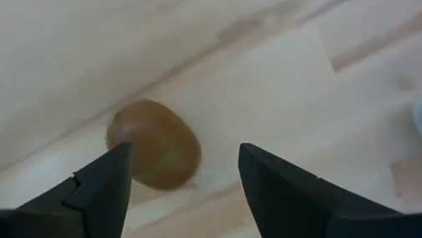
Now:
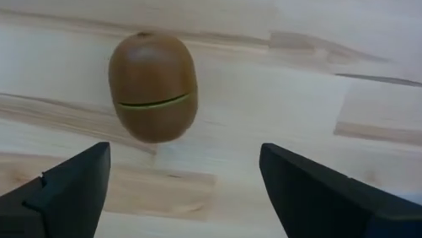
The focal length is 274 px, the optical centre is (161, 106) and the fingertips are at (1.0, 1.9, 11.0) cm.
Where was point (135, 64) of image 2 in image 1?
[125, 140]
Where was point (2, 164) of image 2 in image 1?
out of view
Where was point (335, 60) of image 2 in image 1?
[287, 16]
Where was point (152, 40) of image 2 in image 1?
[125, 117]
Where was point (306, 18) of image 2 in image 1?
[237, 3]
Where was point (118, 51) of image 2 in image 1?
[109, 136]
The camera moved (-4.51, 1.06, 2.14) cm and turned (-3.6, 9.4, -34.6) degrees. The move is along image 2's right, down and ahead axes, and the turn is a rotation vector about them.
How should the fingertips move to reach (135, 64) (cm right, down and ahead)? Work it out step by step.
Match in image 1: (125, 140)
Lens distortion: small
Without the rotation = (125, 140) rotated by (3.6, -9.4, 34.6) degrees = (72, 84)
Shift in x = 72 - 135 = -63 px
Pixels from centre = 72 - 161 = -89 px
Depth = (focal length × move right - pixels from centre × move ahead) / shift = (274 × (-4.51) - (-89) × 2.14) / (-63) = (-1235.74 - (-190.46)) / (-63) = -1045.28 / (-63) = 16.6 cm
Right of the camera = (x - centre x) × depth / focal length = (135 - 161) × 16.6 / 274 = -1.6 cm
Down from the camera = (y - centre y) × depth / focal length = (64 - 106) × 16.6 / 274 = -2.5 cm
From the fingertips = (right, down, depth) - fingertips = (-1.6, -2.5, 16.6) - (1.0, 1.9, 11.0) = (-2.6, -4.4, 5.6) cm
If I closed now, would that point be between the fingertips? no
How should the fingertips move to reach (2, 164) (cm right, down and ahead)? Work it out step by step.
Match in image 1: out of view, so can't triangulate
Depth ≈ 22.9 cm
Right of the camera ≈ -13.5 cm
Down from the camera ≈ 4.9 cm
From the fingertips = (right, down, depth) - fingertips = (-13.5, 4.9, 22.9) - (1.0, 1.9, 11.0) = (-14.5, 3.0, 11.9) cm
If I closed now, would that point be between the fingertips? no
